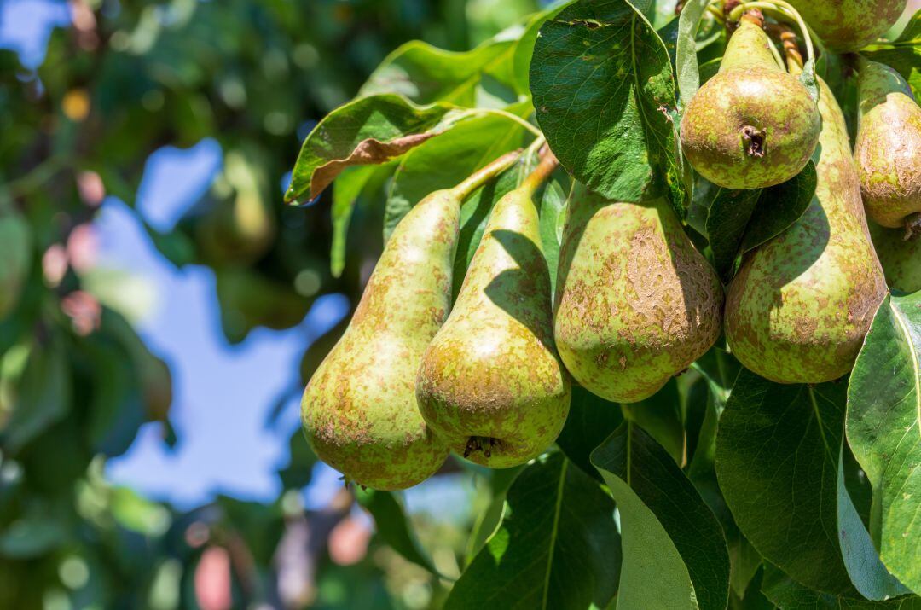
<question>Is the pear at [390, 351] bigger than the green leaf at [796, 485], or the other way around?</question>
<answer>the pear</answer>
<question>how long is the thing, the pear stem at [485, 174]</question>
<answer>3.2 cm</answer>
